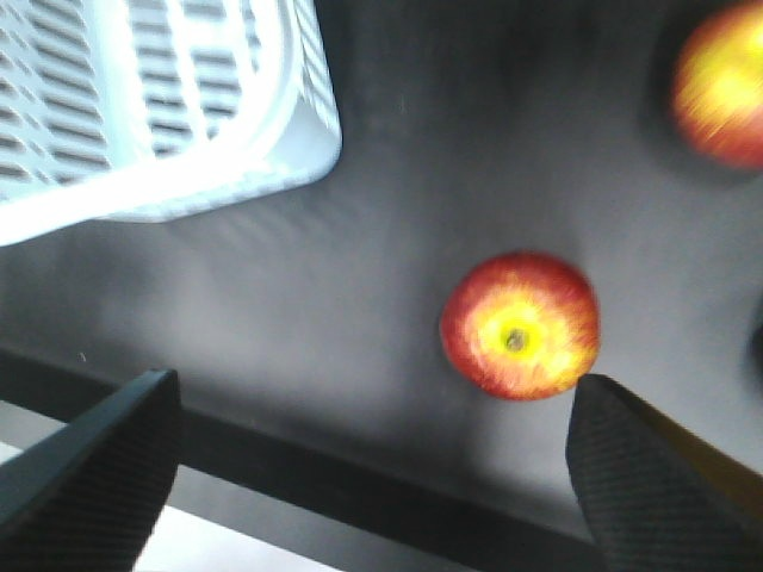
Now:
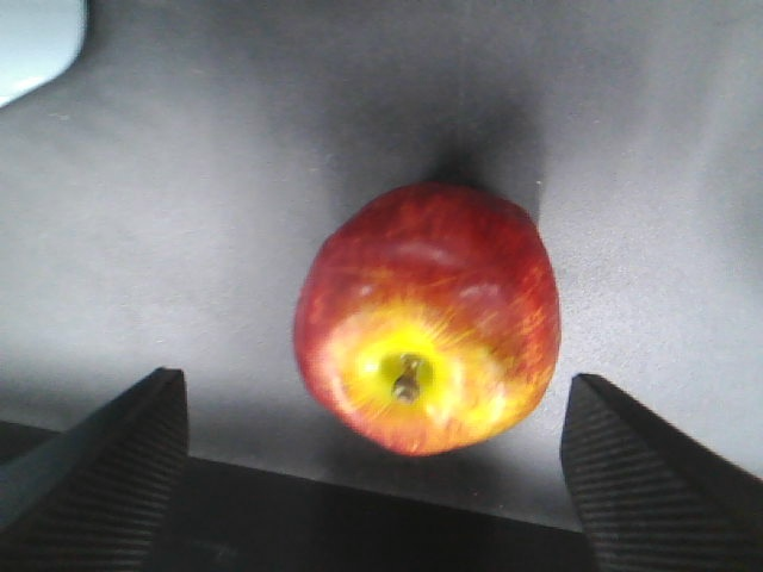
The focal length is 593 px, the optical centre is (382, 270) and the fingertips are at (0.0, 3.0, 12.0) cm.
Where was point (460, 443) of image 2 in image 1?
[539, 385]
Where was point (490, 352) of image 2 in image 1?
[565, 325]
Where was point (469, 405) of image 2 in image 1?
[549, 355]
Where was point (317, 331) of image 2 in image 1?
[467, 306]
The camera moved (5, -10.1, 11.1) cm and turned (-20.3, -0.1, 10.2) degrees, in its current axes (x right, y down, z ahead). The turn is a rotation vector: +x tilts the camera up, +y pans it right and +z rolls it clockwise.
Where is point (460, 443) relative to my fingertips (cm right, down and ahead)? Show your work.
In image 1: (539, 385)
Lens distortion: small
Corrected for the turn = (539, 385) rotated by (20.3, 0.1, -10.2) degrees = (540, 144)
Shift in y = 144 − 443 = -299 px
Pixels from centre = 144 − 270 = -126 px
Depth = (focal length × move down − pixels from centre × move ahead) / shift = (593 × (-10.1) − (-126) × 11.1) / (-299) = (-5989.3 − (-1398.6)) / (-299) = -4590.7 / (-299) = 15.4 cm
Right of the camera = (x − centre x) × depth / focal length = (460 − 382) × 15.4 / 593 = 2.0 cm
Down from the camera = (y − centre y) × depth / focal length = (443 − 270) × 15.4 / 593 = 4.5 cm
From the fingertips = (right, down, depth) − fingertips = (2.0, 4.5, 15.4) − (0.0, 3.0, 12.0) = (2.0, 1.5, 3.4) cm
Between the fingers? no
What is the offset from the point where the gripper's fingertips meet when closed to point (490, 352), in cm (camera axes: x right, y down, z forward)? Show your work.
In image 1: (565, 325)
Lens distortion: small
Corrected for the turn = (565, 325) rotated by (20.3, 0.1, -10.2) degrees = (561, 77)
Shift in y = 77 − 352 = -275 px
Pixels from centre = 77 − 270 = -193 px
Depth = (focal length × move down − pixels from centre × move ahead) / shift = (593 × (-10.1) − (-193) × 11.1) / (-275) = (-5989.3 − (-2142.3)) / (-275) = -3847 / (-275) = 14.0 cm
Right of the camera = (x − centre x) × depth / focal length = (490 − 382) × 14.0 / 593 = 2.5 cm
Down from the camera = (y − centre y) × depth / focal length = (352 − 270) × 14.0 / 593 = 1.9 cm
From the fingertips = (right, down, depth) − fingertips = (2.5, 1.9, 14.0) − (0.0, 3.0, 12.0) = (2.5, -1.1, 2.0) cm
Between the fingers? no
